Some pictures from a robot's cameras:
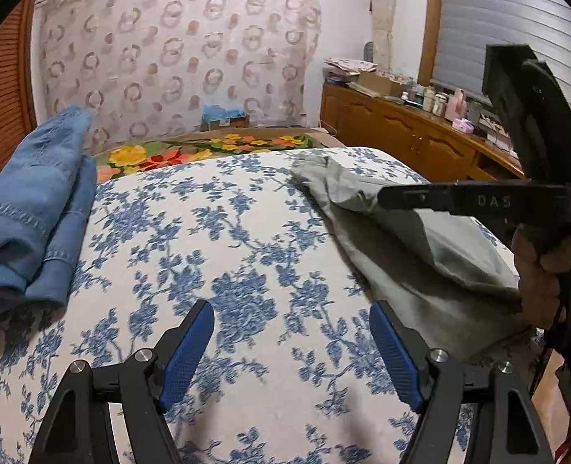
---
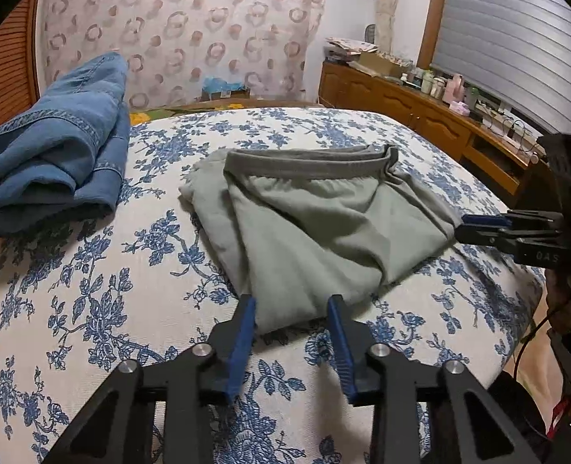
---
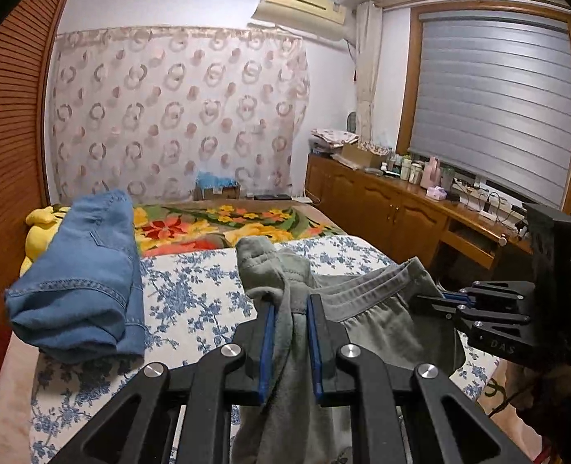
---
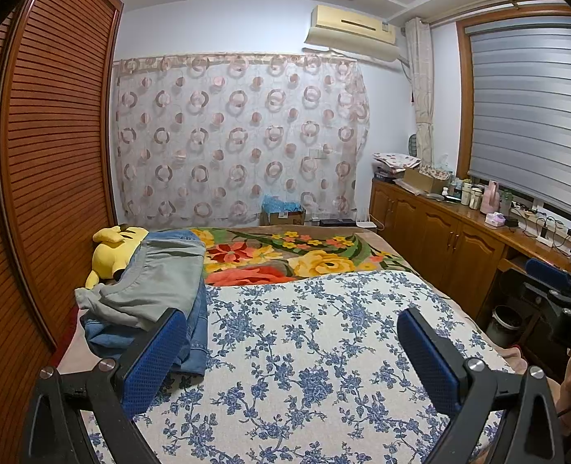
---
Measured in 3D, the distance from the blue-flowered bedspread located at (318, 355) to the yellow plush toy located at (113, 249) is 0.90 m.
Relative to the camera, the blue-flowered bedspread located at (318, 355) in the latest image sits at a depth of 0.34 m.
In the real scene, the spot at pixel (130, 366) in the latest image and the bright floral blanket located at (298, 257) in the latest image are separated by 1.15 m, point to point.
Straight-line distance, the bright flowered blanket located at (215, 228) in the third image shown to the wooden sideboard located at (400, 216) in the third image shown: 1.11 m.
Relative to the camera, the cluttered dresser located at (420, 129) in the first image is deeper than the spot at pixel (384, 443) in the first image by 1.14 m.
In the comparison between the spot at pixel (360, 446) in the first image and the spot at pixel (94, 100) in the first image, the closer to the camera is the spot at pixel (360, 446) in the first image.
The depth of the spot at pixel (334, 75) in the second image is 1.80 m.
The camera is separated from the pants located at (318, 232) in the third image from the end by 0.16 m.
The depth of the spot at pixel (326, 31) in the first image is 1.61 m.
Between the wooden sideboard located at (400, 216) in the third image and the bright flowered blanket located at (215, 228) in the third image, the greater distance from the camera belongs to the wooden sideboard.
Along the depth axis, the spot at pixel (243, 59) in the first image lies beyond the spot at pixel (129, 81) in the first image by 0.25 m.
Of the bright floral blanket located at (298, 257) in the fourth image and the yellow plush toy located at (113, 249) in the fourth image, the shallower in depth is the yellow plush toy.
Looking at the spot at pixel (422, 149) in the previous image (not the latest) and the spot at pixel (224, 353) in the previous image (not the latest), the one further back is the spot at pixel (422, 149) in the previous image (not the latest).
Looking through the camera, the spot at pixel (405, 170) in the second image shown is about 0.29 m away.
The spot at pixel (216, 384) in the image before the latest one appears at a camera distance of 0.06 m.
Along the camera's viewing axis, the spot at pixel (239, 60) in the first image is 1.57 m out.
